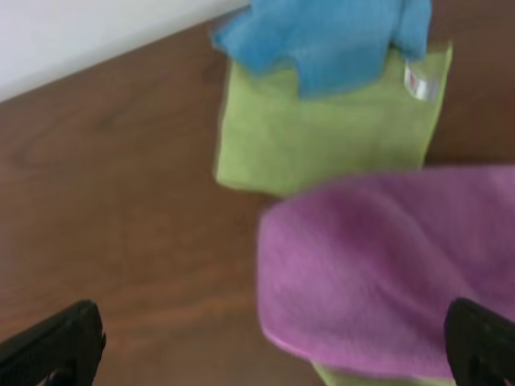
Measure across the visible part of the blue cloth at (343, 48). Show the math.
True size ≈ 20.1 cm
Edges: (220, 48), (425, 48)
Size in the image = 425 - 220 = 205 px
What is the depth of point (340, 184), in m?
0.267
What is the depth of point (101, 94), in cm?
42.5
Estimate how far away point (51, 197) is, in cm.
37.6
